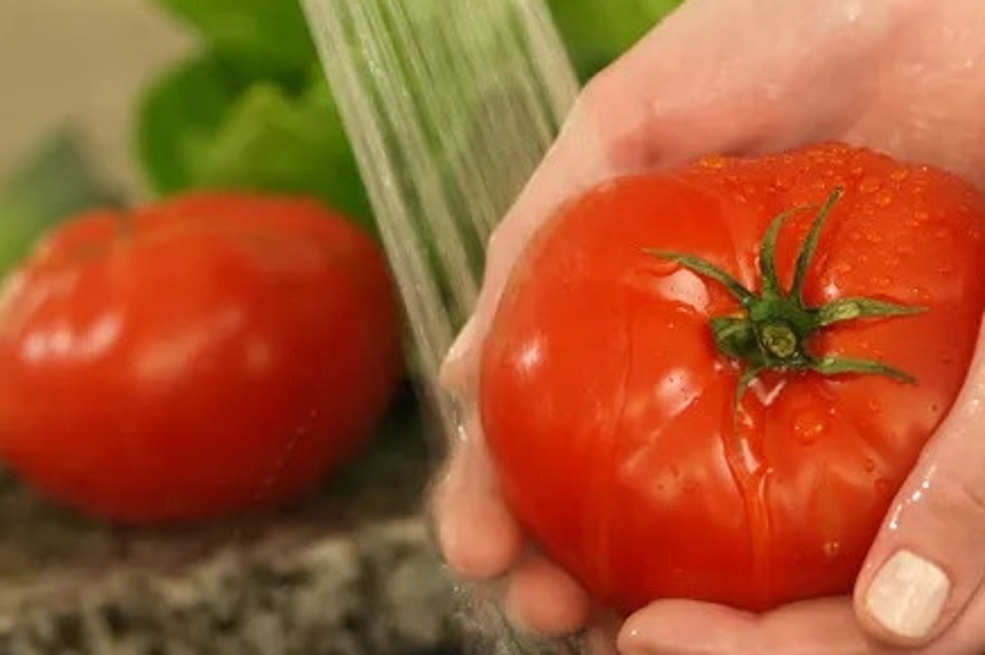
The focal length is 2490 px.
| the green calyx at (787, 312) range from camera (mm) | 408 |
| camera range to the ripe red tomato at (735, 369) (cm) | 41.2 |
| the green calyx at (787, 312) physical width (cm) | 4.9 |
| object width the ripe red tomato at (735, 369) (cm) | 9.3 |
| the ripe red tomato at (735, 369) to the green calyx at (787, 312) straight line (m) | 0.013 |
